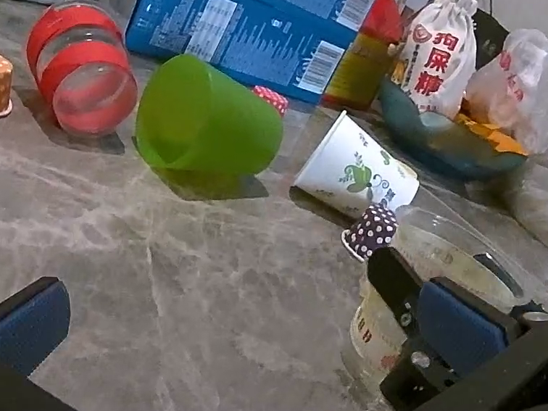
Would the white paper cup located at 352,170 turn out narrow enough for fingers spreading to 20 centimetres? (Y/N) Y
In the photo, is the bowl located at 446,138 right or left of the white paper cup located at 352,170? Right
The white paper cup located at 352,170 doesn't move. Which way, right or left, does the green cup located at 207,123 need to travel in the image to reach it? Right
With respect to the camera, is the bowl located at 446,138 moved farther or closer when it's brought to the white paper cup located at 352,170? Closer
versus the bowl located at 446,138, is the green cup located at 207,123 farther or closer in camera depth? Closer
